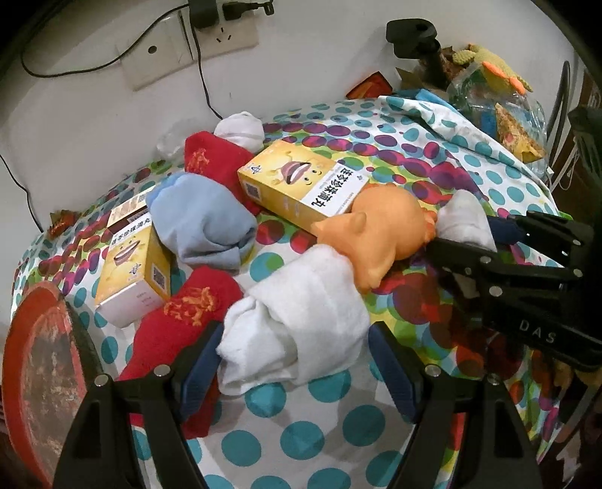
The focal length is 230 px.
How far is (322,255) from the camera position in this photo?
110 millimetres

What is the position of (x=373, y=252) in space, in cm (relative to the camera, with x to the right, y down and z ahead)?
(3.7, -0.4, 10.7)

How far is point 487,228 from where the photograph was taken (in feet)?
0.389

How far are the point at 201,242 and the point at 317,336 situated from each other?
8.2cm

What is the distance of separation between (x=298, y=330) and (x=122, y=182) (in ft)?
1.101

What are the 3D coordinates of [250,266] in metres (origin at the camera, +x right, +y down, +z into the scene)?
(-0.033, 0.005, 0.159)

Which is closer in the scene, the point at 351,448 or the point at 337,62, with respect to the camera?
the point at 351,448

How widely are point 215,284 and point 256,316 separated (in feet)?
0.138

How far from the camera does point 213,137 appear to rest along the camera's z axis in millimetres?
167

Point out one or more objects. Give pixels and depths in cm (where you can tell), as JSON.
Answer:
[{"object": "orange rubber pig toy", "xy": [379, 237], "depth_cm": 11.0}, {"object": "small white sock ball", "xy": [240, 127], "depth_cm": 20.1}, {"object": "rolled white sock", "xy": [298, 324], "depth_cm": 9.3}, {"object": "yellow medicine box", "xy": [301, 181], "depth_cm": 15.0}, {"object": "red round tray", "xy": [42, 368]}, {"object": "light blue sock roll", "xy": [202, 226], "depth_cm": 12.5}]

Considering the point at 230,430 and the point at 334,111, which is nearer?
the point at 230,430

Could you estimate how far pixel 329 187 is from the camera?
0.148 m

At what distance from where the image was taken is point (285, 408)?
10.9 centimetres

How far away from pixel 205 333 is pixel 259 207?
0.117 metres

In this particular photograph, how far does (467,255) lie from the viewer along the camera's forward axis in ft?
0.344

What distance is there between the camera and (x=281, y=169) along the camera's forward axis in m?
0.157

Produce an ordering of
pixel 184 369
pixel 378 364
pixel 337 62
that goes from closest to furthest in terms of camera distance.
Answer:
pixel 184 369, pixel 378 364, pixel 337 62

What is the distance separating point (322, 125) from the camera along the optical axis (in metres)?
0.255
